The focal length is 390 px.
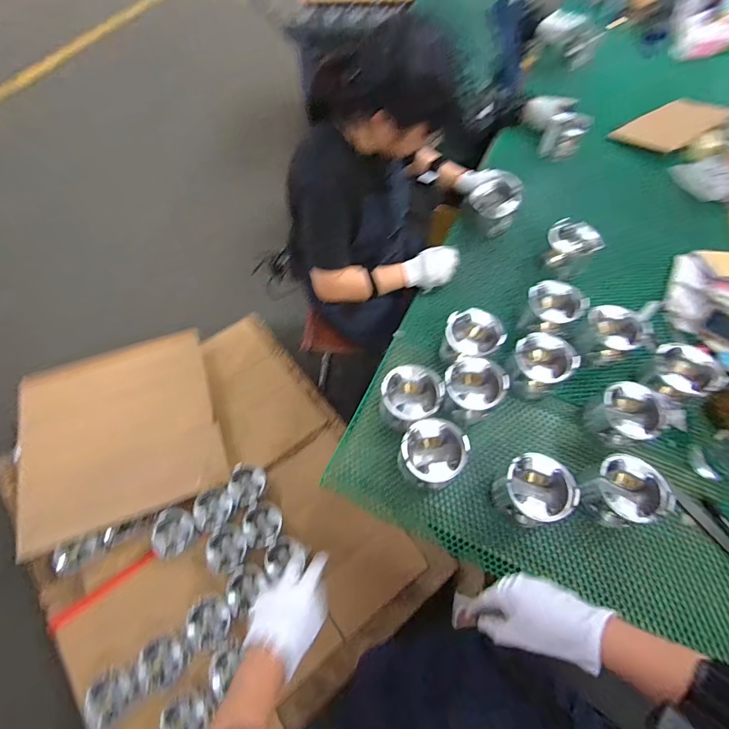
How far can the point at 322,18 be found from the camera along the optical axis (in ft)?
5.917

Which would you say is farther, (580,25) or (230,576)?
(580,25)

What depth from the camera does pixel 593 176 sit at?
1341 millimetres

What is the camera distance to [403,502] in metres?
0.735

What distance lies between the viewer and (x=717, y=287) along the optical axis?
1.000 m

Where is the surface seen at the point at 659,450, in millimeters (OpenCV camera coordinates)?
(607, 177, 799)

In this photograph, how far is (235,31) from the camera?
6.284 feet

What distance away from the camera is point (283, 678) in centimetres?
45.5

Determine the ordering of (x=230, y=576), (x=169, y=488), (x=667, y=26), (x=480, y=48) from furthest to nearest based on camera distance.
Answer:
(x=667, y=26)
(x=480, y=48)
(x=169, y=488)
(x=230, y=576)

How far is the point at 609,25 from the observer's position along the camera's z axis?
2.009 metres

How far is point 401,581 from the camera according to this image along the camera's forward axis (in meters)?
1.172

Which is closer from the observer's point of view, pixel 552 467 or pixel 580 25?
pixel 552 467

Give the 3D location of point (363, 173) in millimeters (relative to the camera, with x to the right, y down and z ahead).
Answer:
(-3, -434, 881)

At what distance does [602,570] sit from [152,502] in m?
1.197

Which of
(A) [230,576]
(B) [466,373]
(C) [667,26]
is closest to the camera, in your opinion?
(B) [466,373]

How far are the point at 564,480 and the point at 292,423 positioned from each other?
993mm

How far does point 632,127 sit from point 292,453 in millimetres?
1709

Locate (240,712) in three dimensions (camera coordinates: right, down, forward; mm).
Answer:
(-122, 343, 382)

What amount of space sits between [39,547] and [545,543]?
4.286 ft

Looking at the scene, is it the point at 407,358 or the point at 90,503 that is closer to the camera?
the point at 407,358

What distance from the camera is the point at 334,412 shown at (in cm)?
147.1

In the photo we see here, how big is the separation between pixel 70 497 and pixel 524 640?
4.225 ft

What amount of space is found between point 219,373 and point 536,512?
115.5 cm
